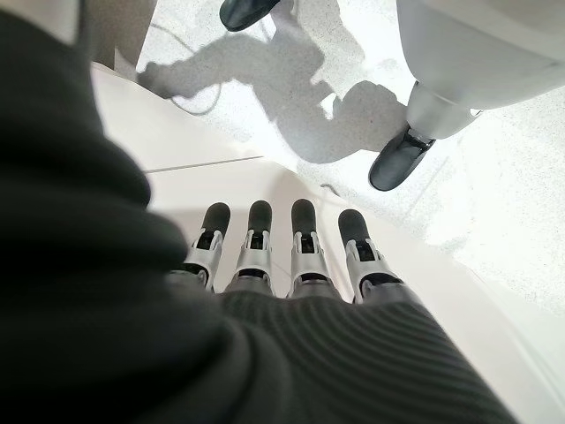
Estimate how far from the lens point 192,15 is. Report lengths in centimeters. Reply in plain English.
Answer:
The scene depth at point 192,15 is 54.3 centimetres.
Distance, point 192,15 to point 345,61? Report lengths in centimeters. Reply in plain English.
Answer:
Measured in 3D, the distance from point 192,15 to point 345,61 is 33.0 centimetres.
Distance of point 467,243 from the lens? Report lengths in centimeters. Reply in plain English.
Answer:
The scene depth at point 467,243 is 49.5 centimetres.
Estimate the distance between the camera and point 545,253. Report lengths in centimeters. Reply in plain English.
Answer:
Point 545,253 lies at roughly 46.2 centimetres from the camera.
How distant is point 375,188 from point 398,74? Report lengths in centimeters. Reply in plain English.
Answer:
distance from point 398,74 to point 375,188 is roughly 20.5 centimetres
